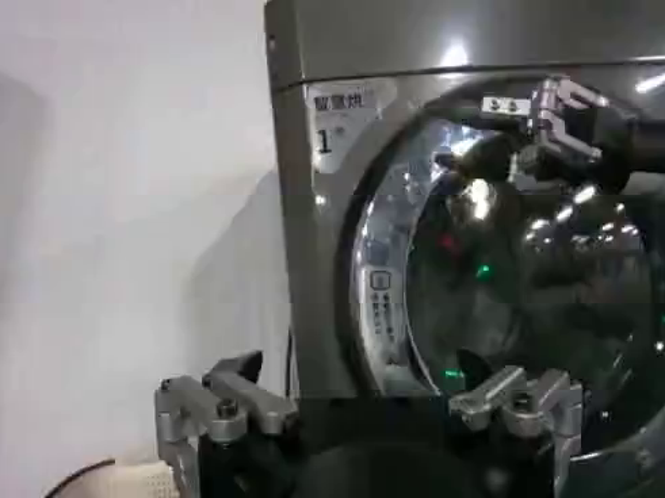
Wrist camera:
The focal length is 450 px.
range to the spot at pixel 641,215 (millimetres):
619
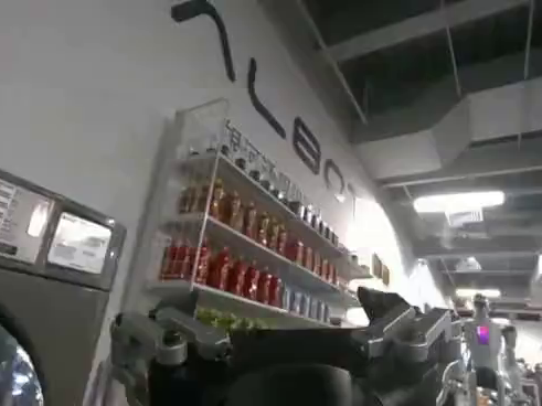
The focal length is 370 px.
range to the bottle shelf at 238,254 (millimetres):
1996
